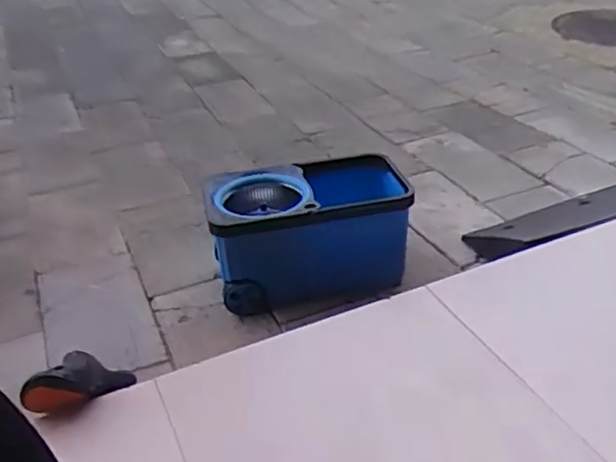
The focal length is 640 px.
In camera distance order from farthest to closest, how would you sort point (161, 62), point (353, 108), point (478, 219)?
point (353, 108)
point (161, 62)
point (478, 219)

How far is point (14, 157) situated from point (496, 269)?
4.037 feet

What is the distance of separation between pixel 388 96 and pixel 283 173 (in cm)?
114.8

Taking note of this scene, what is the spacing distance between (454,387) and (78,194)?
1049 mm

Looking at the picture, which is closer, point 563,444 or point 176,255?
point 563,444

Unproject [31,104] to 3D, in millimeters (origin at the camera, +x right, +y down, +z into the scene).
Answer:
(-736, -337, 1717)

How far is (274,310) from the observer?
4.641ft

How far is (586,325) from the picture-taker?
61.00 inches

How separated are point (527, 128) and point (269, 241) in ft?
4.568

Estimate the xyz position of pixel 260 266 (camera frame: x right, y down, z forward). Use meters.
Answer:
(-0.101, 0.075, 1.361)

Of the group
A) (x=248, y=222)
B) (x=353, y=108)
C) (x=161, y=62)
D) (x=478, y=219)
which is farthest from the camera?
(x=353, y=108)

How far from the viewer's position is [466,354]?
3.874 feet

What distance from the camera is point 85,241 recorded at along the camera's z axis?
58.64 inches

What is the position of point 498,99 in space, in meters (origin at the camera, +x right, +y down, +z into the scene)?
(0.748, -0.517, 2.530)

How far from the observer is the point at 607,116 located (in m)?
2.438

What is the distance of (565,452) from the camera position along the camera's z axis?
1024 millimetres

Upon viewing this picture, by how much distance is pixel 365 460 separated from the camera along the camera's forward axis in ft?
3.431

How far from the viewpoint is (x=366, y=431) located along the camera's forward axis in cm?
108.2

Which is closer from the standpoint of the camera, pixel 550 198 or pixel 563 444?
pixel 563 444

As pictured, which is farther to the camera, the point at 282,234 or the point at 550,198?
the point at 550,198

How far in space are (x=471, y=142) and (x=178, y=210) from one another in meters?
1.075

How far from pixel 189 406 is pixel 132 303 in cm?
34.6

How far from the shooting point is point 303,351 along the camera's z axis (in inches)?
47.25
